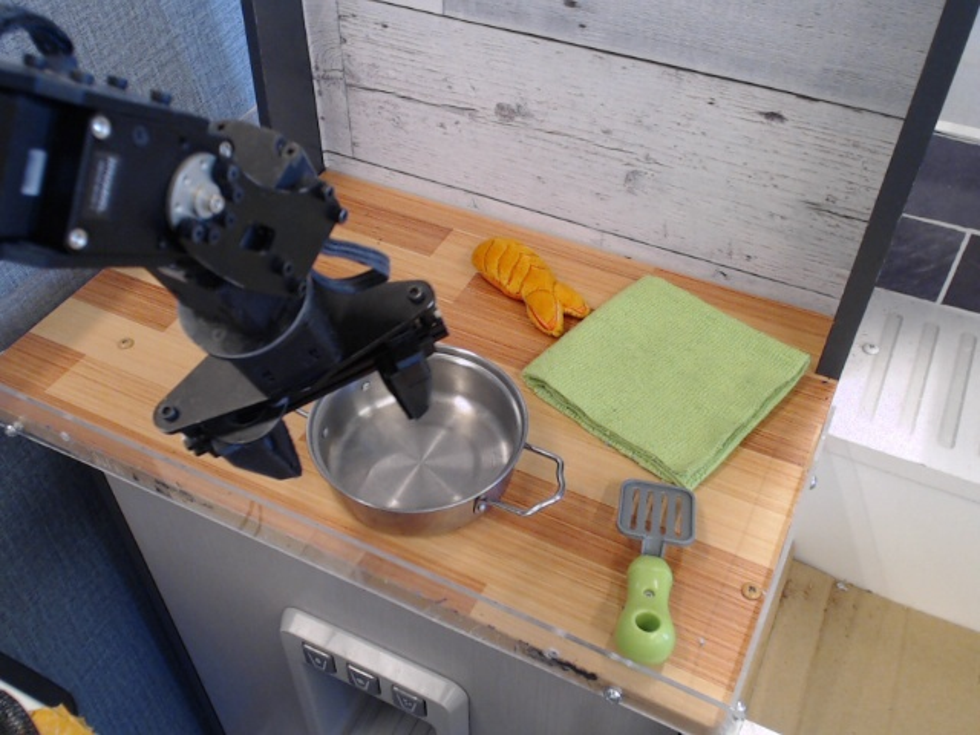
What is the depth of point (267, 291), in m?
0.242
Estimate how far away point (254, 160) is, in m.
0.246
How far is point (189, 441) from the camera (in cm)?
32.5
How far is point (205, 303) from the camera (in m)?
0.254
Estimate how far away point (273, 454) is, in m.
0.335
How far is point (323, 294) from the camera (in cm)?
31.9
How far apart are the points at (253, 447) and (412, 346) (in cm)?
6.6
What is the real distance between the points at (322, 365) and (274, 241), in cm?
7.3
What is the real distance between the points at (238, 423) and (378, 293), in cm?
6.7
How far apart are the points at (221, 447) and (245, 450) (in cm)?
0.9
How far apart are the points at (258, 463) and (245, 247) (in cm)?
13.0
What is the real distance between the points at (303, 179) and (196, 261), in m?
0.037
